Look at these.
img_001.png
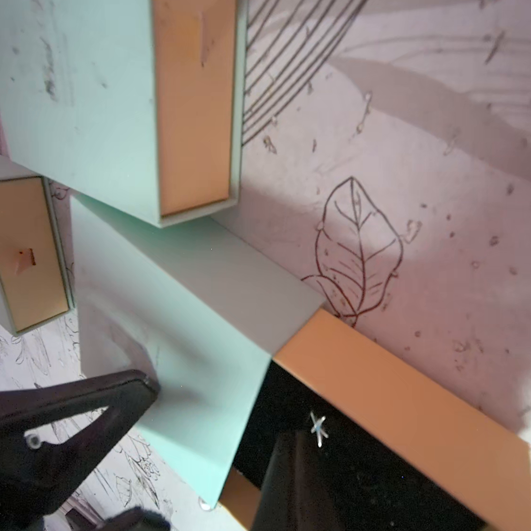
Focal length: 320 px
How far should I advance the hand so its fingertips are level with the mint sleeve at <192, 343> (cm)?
2.0 cm

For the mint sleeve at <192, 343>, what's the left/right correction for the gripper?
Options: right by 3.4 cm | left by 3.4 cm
left by 3.4 cm

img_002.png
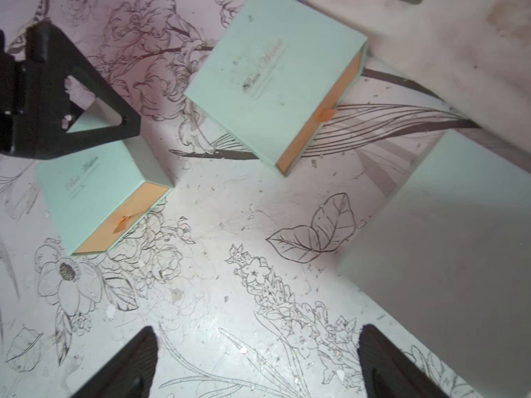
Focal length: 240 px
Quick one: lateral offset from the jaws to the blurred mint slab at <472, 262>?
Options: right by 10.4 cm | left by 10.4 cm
right by 10.4 cm

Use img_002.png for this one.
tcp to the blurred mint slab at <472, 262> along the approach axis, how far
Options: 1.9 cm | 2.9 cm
2.9 cm

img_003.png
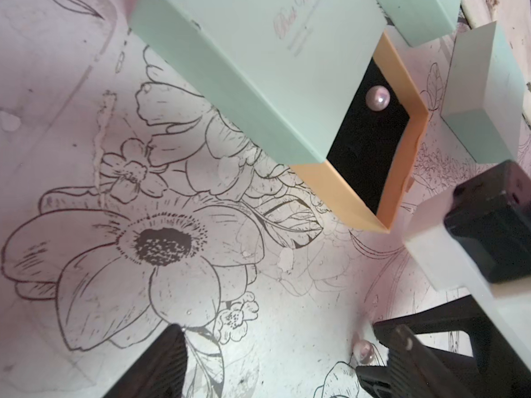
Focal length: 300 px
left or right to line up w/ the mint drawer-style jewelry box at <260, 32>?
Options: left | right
left

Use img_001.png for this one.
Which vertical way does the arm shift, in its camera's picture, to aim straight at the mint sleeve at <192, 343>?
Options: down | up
up

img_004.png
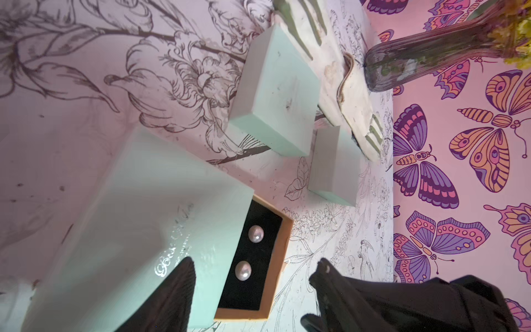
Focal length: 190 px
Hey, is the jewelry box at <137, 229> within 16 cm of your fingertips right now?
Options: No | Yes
Yes

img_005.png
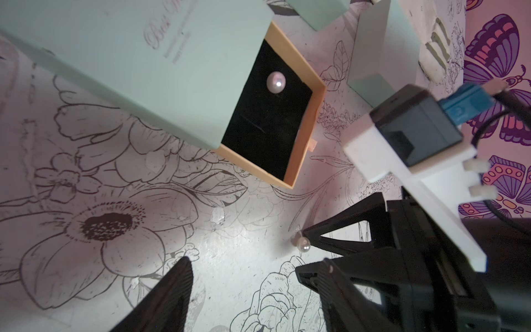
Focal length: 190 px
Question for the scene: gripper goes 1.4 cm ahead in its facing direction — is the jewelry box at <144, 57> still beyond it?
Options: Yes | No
Yes

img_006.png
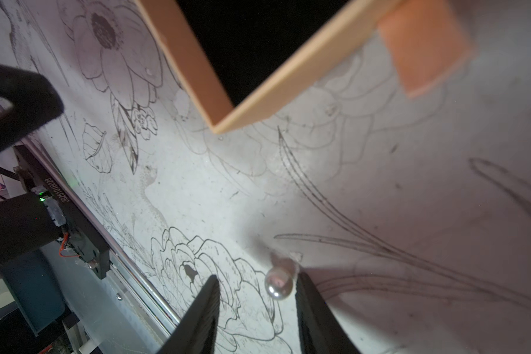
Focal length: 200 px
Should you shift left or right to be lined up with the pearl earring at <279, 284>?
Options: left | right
right

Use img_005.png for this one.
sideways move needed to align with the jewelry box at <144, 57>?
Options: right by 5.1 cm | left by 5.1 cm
left by 5.1 cm

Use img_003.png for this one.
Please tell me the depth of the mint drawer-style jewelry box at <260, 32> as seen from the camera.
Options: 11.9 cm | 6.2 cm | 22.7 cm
11.9 cm

